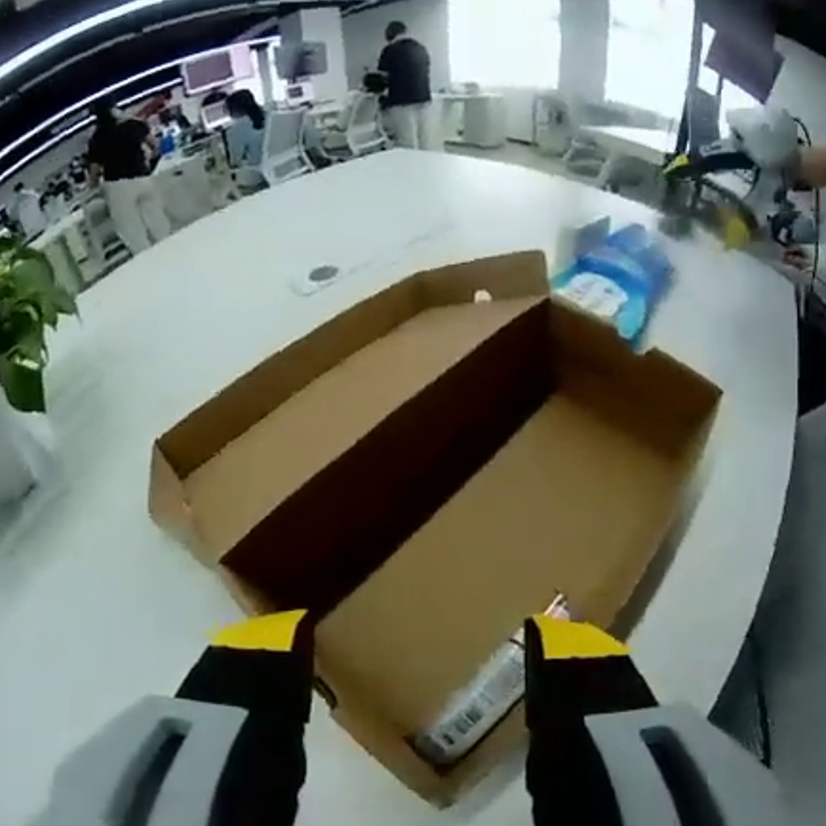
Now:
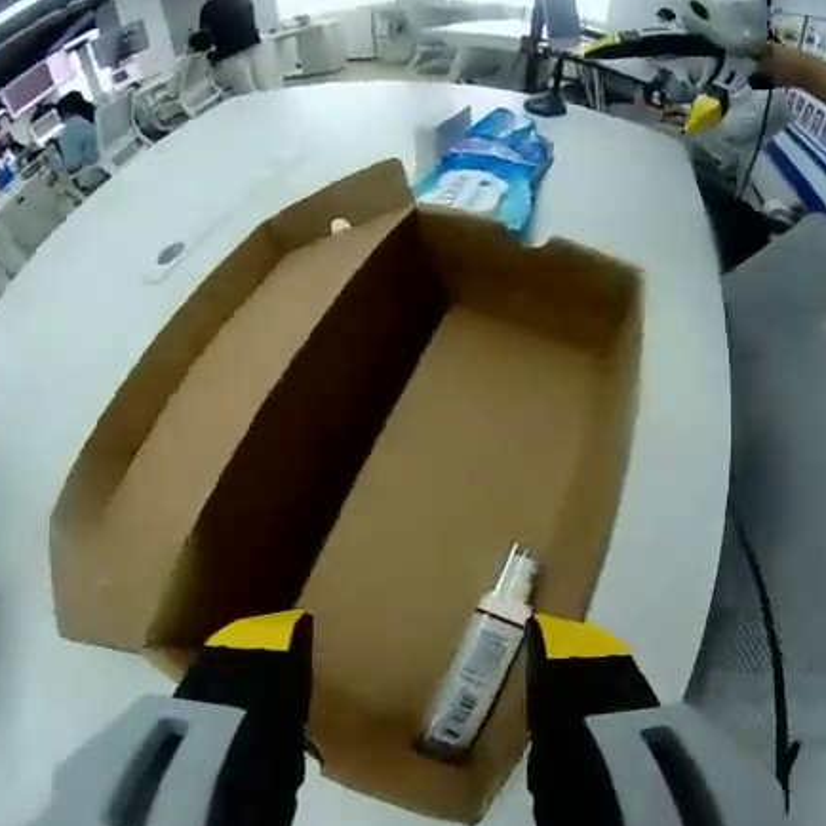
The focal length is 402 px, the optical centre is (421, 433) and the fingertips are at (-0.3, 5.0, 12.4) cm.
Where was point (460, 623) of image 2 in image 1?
[490, 648]
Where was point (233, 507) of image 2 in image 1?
[314, 504]
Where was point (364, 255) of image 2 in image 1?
[495, 327]
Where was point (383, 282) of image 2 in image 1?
[506, 354]
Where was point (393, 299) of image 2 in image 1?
[509, 371]
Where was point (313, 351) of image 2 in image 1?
[429, 397]
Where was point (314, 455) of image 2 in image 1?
[409, 480]
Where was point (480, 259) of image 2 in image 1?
[590, 355]
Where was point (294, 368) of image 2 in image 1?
[408, 406]
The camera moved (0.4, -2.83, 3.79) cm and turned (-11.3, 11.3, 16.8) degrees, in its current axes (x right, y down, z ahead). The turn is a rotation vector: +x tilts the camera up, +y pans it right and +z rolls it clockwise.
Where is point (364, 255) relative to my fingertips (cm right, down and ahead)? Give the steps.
Match in image 1: (495, 327)
Lens distortion: too large to triangulate
Depth: about 21.2 cm
Right of the camera: about -3.3 cm
Down from the camera: about -10.1 cm
Offset = (right, down, depth) - fingertips = (-3.3, -10.1, 21.2) - (-0.3, 5.0, 12.4) = (-3.0, -15.1, 8.8) cm
Would closing now pinch that exact spot? no
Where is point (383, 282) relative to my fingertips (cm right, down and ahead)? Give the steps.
Match in image 1: (506, 354)
Lens distortion: too large to triangulate
Depth: about 22.9 cm
Right of the camera: about -2.3 cm
Down from the camera: about -9.1 cm
Offset = (right, down, depth) - fingertips = (-2.3, -9.1, 22.9) - (-0.3, 5.0, 12.4) = (-2.0, -14.1, 10.5) cm
Would closing now pinch that exact spot? no
